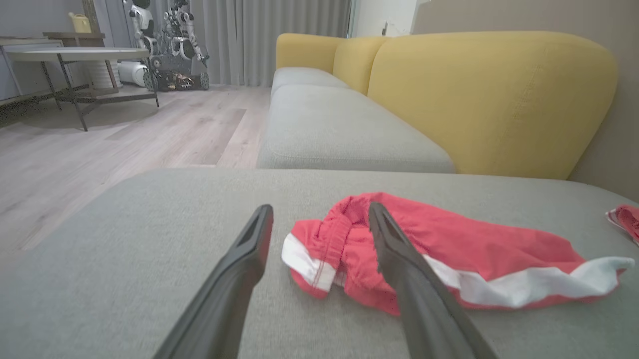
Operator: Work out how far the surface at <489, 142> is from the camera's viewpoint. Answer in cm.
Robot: 63.7
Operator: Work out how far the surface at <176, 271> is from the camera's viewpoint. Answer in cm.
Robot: 23.5
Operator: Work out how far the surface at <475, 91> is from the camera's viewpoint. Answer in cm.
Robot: 67.7
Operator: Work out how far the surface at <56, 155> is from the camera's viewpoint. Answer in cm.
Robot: 119.3
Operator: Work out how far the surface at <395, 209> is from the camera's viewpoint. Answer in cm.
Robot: 27.7
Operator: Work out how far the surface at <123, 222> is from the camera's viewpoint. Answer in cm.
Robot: 29.7
